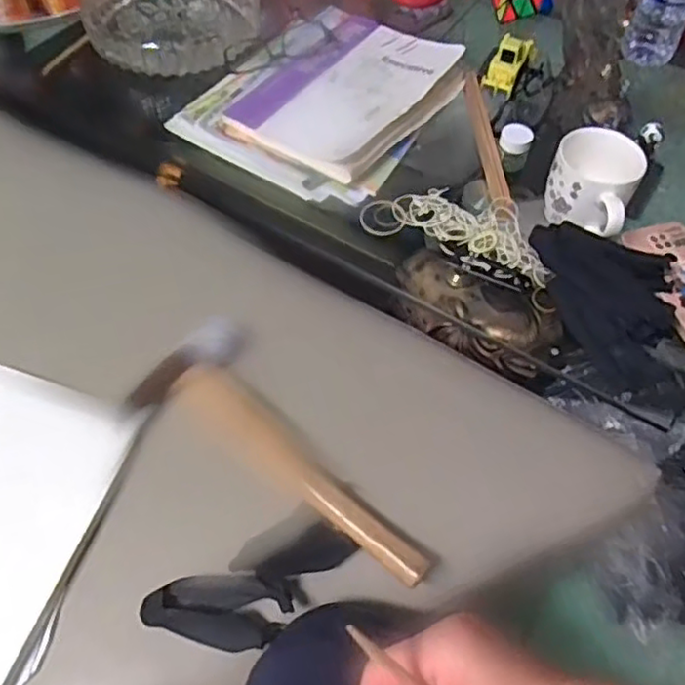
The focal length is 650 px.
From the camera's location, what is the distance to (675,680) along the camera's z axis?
0.833m

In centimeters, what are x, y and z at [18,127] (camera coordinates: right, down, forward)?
(-47.8, -31.7, 96.5)

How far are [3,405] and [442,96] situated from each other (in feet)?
1.924

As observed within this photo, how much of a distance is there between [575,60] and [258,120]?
70.1 cm

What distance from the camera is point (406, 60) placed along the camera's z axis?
2.593 feet

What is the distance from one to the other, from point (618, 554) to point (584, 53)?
0.832 m

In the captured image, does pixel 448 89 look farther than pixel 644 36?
No

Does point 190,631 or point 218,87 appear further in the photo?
point 218,87

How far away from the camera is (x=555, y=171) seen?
2.129 ft

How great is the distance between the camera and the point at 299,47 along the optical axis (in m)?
0.807

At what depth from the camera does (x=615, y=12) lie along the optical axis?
1.100 meters

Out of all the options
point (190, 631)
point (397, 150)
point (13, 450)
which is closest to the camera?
point (190, 631)

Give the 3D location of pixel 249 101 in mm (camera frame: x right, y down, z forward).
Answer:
(-107, -277, 755)

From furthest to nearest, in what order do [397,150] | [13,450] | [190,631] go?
[397,150] → [13,450] → [190,631]

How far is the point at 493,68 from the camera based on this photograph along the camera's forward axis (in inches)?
31.41

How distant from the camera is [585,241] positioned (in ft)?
2.005

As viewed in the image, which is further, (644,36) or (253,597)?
(644,36)

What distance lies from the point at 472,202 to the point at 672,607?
1.794ft

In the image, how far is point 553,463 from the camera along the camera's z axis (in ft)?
2.005

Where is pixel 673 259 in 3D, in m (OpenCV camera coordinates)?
(0.332, -0.083, 0.656)

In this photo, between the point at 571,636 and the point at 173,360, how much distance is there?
0.640m

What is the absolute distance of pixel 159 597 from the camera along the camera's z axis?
0.495 metres

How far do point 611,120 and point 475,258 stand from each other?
638 millimetres
